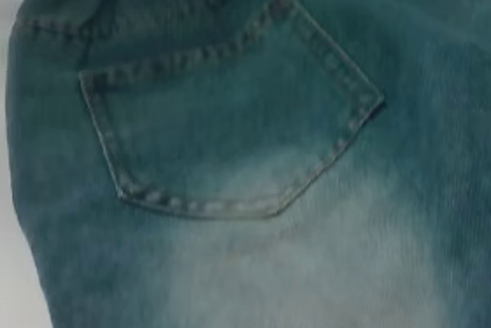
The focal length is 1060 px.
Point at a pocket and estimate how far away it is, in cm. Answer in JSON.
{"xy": [225, 128], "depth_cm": 45.9}
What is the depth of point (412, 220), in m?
0.385
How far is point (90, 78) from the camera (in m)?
0.510
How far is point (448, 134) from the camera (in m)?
0.414
